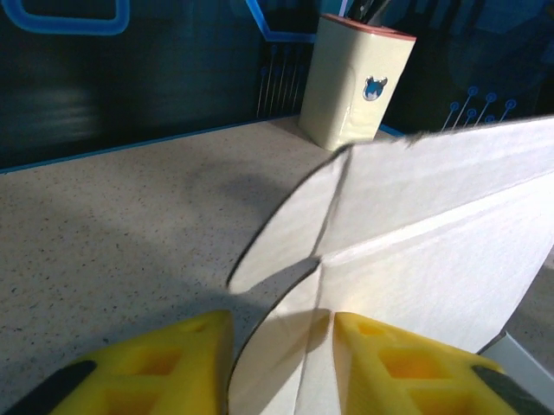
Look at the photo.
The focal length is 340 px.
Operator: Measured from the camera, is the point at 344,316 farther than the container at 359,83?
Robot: no
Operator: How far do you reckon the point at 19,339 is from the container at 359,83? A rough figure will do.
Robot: 53cm
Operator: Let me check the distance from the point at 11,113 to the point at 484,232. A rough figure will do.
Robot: 48cm
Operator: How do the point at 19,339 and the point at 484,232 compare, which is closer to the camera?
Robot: the point at 484,232
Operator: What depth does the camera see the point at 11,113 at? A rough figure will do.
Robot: 39cm
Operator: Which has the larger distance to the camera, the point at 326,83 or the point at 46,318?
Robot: the point at 326,83
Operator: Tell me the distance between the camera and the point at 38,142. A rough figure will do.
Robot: 43cm
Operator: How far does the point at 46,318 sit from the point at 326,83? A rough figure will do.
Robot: 51cm
